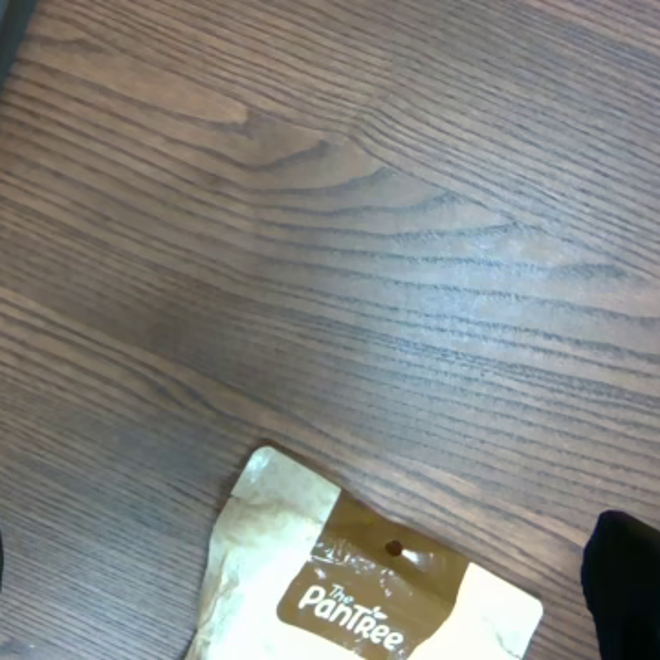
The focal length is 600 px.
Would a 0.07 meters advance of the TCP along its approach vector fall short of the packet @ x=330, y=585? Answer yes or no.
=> yes
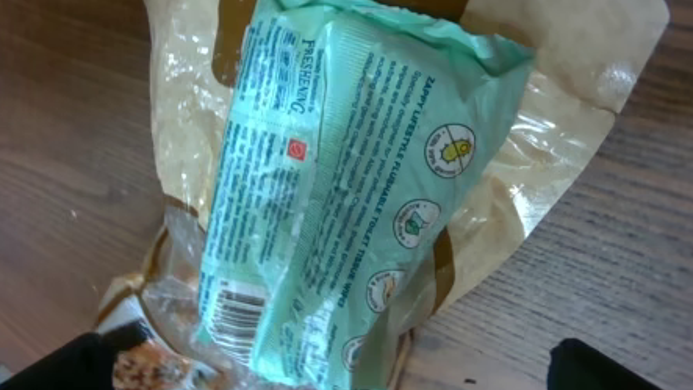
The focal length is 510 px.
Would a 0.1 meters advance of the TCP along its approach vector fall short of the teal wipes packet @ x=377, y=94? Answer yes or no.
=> no
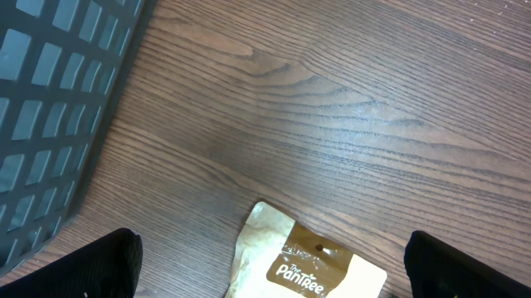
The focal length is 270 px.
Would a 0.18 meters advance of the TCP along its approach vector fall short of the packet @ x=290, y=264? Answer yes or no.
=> no
